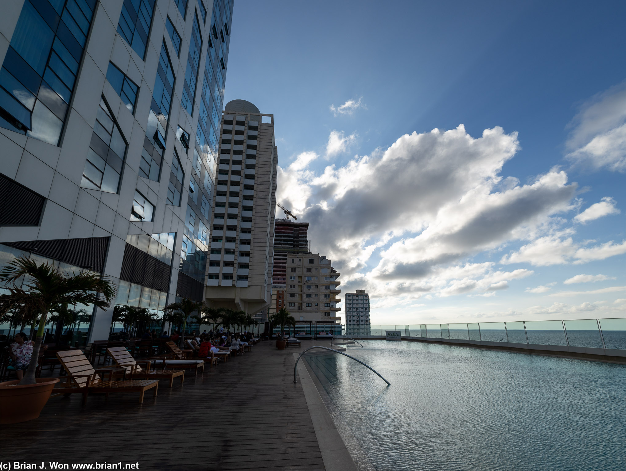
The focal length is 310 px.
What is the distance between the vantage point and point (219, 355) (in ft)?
49.8

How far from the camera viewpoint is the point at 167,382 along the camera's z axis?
29.0 feet

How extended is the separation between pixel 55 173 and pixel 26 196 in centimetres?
150

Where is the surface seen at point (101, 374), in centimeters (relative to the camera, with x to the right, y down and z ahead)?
(-562, 369, 812)

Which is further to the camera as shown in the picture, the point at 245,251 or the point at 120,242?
the point at 245,251

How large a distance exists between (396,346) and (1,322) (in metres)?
32.0

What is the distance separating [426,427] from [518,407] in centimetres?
374

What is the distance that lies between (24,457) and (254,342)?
28850 millimetres

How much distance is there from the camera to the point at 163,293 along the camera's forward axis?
21.7 meters

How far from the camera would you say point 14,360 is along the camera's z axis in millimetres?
7484

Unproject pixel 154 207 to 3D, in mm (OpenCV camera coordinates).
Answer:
(-10149, -1823, 19641)

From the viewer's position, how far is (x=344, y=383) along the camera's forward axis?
1104 centimetres

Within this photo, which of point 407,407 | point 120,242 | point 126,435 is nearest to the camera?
point 126,435

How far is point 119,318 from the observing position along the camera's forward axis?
15.8 m

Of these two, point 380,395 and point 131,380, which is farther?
point 380,395

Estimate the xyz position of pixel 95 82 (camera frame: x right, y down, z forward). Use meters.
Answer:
(-9.28, -6.55, 13.06)

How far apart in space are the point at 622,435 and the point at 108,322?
1842 cm

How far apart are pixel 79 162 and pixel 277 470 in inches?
542

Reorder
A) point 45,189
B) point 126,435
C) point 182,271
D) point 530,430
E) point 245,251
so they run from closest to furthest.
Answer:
point 126,435 < point 530,430 < point 45,189 < point 182,271 < point 245,251

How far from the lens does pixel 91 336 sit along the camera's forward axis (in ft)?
45.0

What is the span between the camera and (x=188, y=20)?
2378 cm

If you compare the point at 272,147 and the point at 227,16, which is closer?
the point at 227,16

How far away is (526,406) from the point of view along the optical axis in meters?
8.15
